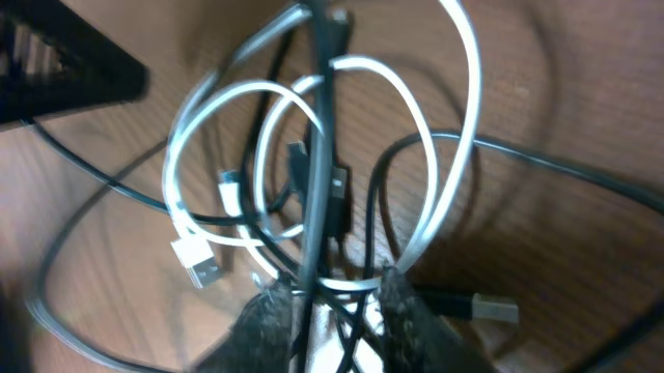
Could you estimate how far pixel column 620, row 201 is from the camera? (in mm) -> 97mm from the camera.
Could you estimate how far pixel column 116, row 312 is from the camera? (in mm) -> 213mm from the camera.
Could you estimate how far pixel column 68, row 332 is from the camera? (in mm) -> 238mm from the camera.
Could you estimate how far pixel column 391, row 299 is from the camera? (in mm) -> 78mm from the camera.
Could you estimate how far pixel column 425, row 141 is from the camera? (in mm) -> 128mm from the camera.
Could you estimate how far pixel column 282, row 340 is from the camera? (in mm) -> 79mm from the camera.
